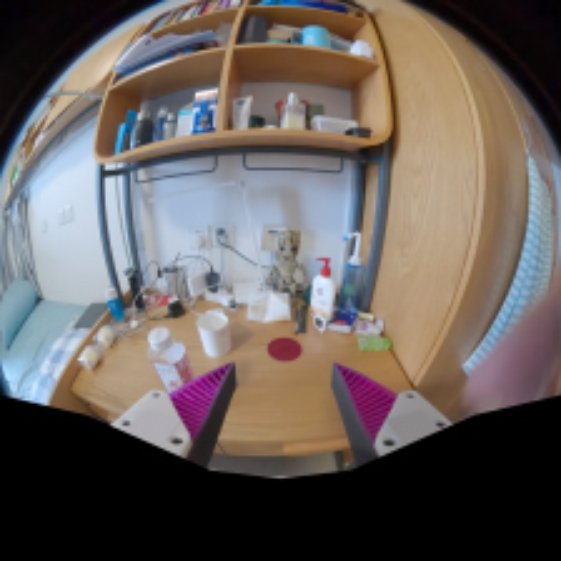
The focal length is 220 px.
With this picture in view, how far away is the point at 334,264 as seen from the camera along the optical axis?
0.828m

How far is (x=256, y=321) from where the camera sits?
0.641 metres

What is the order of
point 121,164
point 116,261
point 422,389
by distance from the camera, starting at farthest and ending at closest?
point 116,261 > point 121,164 > point 422,389

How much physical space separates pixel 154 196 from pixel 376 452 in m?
0.878

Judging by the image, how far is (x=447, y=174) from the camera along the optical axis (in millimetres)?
284

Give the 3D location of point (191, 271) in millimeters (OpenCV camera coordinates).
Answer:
(-326, -29, 753)

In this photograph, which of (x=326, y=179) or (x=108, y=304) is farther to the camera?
(x=326, y=179)

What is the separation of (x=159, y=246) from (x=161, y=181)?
25.2 centimetres

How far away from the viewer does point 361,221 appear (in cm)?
71.1

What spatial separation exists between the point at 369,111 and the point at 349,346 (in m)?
0.667

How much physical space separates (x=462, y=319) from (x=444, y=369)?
15.9 cm

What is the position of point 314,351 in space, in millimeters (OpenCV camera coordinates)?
(84, 183, 532)

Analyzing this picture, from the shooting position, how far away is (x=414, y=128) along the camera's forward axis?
33.4 cm

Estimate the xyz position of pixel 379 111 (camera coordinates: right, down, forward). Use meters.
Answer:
(0.253, -0.433, 0.389)

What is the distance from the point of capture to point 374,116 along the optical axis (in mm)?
422

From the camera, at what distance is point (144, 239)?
732 millimetres

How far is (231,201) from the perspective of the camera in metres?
0.704

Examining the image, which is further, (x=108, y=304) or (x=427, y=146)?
(x=108, y=304)

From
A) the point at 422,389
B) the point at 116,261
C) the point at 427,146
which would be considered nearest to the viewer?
the point at 427,146

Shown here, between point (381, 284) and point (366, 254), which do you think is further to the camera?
point (366, 254)

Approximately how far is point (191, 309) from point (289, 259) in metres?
0.359

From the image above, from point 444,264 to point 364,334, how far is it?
0.316 meters

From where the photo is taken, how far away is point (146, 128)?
1.278 ft
